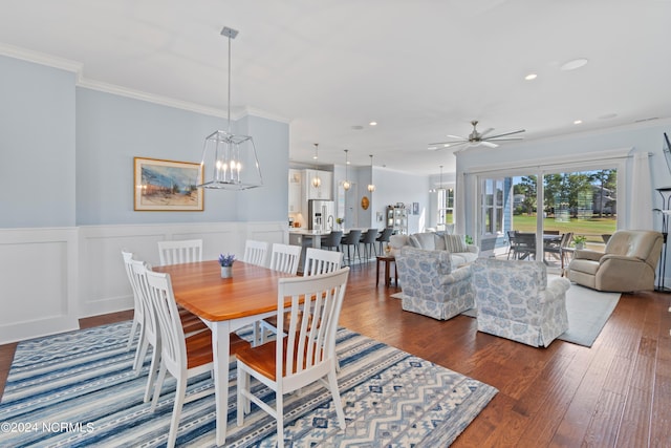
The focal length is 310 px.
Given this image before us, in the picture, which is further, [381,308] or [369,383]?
[381,308]

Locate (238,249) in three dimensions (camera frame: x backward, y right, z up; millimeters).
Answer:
(-4820, -1523, -395)

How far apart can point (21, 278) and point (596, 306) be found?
6853mm

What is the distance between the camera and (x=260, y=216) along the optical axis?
4.84 meters

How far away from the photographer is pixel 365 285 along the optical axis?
5.38 meters

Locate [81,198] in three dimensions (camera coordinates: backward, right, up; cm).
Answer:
(-366, -303, 30)

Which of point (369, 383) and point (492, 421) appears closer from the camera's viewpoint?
point (492, 421)

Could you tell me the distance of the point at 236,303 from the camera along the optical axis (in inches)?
72.4

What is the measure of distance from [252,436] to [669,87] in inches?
228

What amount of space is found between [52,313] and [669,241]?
8.75m

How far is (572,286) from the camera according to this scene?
5250mm

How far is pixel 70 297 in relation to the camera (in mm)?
3289

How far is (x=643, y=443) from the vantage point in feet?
5.73

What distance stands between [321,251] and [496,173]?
6043 mm

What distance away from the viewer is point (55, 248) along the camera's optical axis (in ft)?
10.5

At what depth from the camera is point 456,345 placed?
9.84ft

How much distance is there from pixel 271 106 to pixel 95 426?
13.0 ft

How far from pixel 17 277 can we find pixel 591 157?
858 cm

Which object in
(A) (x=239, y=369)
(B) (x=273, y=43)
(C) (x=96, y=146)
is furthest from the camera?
(C) (x=96, y=146)

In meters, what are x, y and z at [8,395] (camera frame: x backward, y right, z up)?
(-2.15, -2.28, -1.20)

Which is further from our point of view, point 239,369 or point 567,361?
point 567,361

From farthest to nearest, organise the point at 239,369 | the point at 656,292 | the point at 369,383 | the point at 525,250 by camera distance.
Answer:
the point at 525,250 > the point at 656,292 > the point at 369,383 > the point at 239,369

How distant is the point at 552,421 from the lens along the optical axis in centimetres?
193
